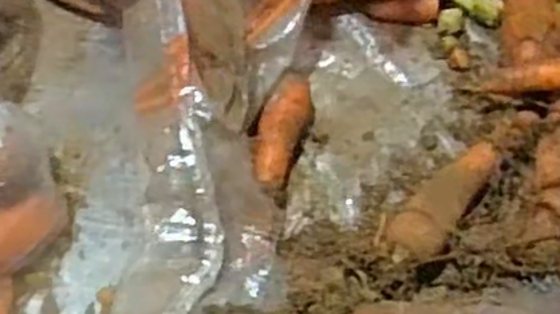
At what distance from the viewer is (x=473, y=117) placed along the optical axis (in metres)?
0.679

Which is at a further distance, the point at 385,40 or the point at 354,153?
the point at 385,40

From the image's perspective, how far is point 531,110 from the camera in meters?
0.665

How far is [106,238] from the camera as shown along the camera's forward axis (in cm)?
60.8

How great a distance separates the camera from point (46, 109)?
670 mm

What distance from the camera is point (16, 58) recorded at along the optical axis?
27.15 inches

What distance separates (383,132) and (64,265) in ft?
0.857

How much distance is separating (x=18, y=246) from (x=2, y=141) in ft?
0.231

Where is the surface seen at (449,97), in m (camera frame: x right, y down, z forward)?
(0.136, -0.048, 0.691)

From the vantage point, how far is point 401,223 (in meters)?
0.584

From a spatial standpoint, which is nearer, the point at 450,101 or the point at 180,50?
the point at 180,50

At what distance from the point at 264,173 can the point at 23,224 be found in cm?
17.3

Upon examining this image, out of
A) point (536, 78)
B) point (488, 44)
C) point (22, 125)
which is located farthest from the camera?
point (488, 44)

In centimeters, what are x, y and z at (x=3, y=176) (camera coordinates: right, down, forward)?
(-18.1, 1.3, 54.8)

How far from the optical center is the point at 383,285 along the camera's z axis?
563 mm

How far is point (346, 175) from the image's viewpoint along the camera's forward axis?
2.113 ft

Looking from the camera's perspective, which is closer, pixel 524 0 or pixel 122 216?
pixel 122 216

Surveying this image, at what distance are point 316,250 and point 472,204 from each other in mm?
116

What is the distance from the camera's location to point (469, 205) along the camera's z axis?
616 millimetres

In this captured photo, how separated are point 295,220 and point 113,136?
0.159 m

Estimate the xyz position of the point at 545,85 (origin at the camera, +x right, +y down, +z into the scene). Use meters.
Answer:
(0.196, -0.053, 0.637)

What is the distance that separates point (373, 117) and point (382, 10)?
0.365 ft

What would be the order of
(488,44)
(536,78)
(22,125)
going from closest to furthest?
(22,125) < (536,78) < (488,44)
